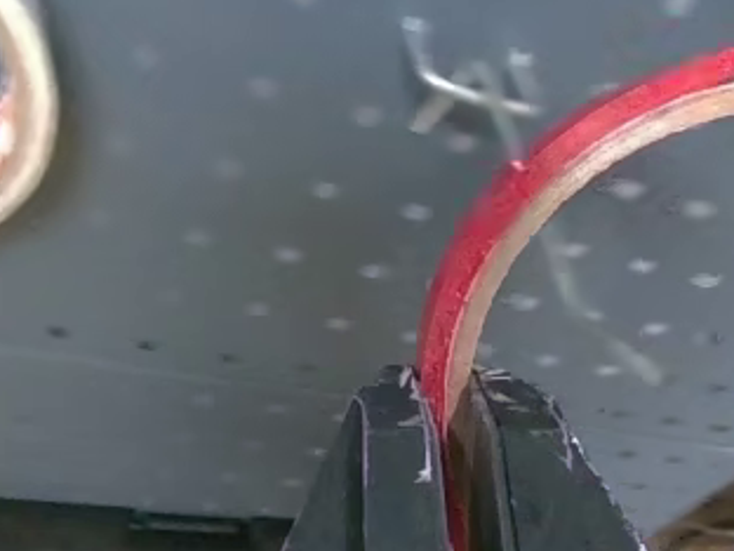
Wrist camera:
The small metal hook at <476, 93> lies at roughly 20.6 centimeters from the camera.
Measured from the camera, point <714, 368> sits behind point <121, 224> by 9.1 centimeters.
Of point <158, 118> and point <699, 144>, the more distant from the viewpoint is point <699, 144>.
Looking through the camera, point <229, 302> is about 25.2 centimeters away.
The camera is separated from point <107, 396> by 27.8 centimeters.
The camera sees point <575, 361> at a depth of 29.8 centimeters.
